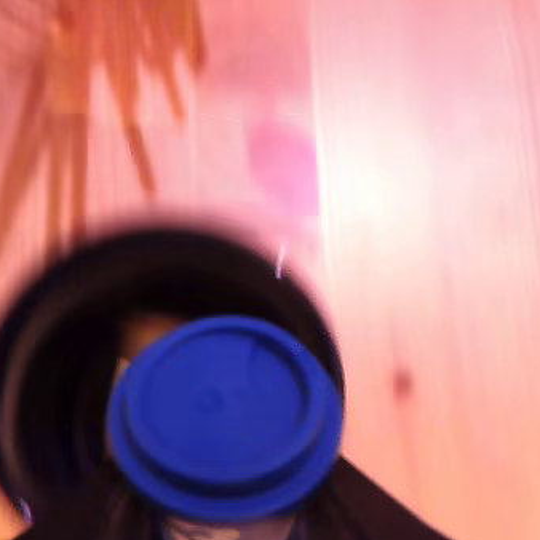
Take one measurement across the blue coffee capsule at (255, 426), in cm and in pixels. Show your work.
True size ≈ 3.3 cm
Endpoints: (144, 495), (330, 380)
Size in pixels = √((330 - 144)² + (495 - 380)²) = 219 px
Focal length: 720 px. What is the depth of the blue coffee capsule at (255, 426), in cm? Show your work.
Depth = focal length · true size / size in pixels = 720 · 3.3 / 219 = 10.8 cm
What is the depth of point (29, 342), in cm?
17.8
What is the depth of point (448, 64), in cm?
29.2
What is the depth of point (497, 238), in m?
0.273
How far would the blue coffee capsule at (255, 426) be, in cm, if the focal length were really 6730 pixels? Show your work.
Depth = focal length · true size / size in pixels = 6730 · 3.3 / 219 = 101.4 cm
